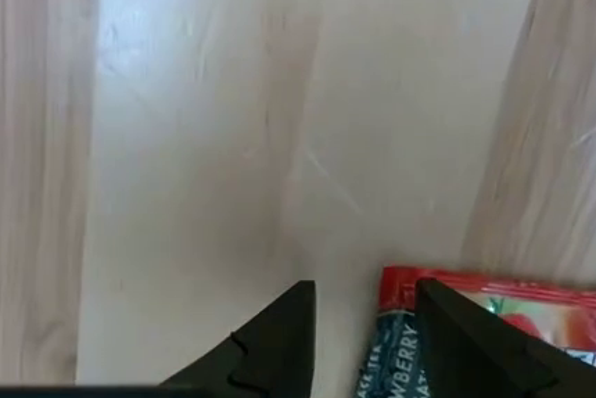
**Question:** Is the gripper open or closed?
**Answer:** Open

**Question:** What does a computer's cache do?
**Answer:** It keeps frequently used data close at hand so it can be accessed faster.

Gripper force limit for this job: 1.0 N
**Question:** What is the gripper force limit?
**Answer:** 1.0 N

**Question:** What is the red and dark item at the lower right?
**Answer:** A strawberry tea sachet

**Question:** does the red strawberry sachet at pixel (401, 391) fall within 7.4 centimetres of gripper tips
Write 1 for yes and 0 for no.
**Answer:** 1

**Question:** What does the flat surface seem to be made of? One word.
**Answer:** Wood

